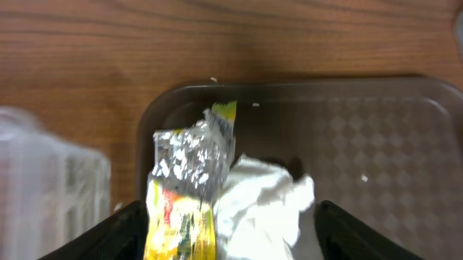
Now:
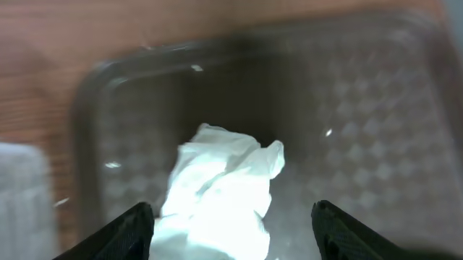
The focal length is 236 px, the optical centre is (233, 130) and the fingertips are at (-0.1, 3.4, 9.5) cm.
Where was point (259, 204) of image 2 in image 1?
[287, 233]
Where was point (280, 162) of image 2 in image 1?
[310, 197]
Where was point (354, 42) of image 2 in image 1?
[394, 101]
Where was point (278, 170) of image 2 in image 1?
[308, 204]
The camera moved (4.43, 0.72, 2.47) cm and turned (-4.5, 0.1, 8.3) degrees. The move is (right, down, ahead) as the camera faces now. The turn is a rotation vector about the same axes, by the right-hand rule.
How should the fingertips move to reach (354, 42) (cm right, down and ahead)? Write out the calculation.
Match in image 1: (394, 101)
Lens distortion: small
Without the rotation = (394, 101) rotated by (4.5, -0.1, -8.3) degrees = (389, 59)
Parallax in x = 389 - 354 = 35 px
Pixels from centre = 389 - 233 = 156 px
Depth = (focal length * move right - pixels from centre * move ahead) / parallax = (236 * 4.43 - 156 * 2.47) / 35 = (1045.48 - 385.32) / 35 = 660.16 / 35 = 18.9 cm
Right of the camera: about 9.8 cm
Down from the camera: about -7.2 cm
Offset = (right, down, depth) - fingertips = (9.8, -7.2, 18.9) - (-0.1, 3.4, 9.5) = (9.9, -10.6, 9.4) cm
Between the fingers? no
